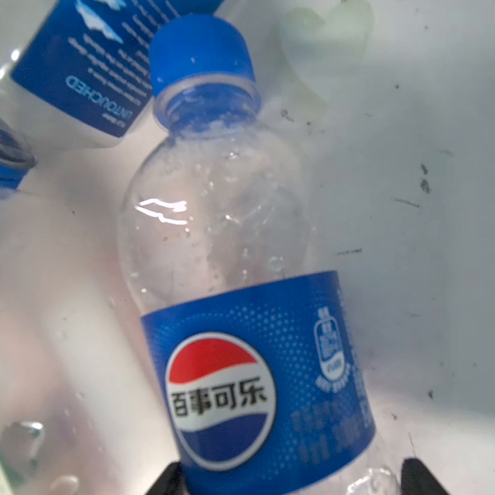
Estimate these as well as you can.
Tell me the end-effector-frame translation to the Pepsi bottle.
4 mm right, 31 mm up, 9 mm back
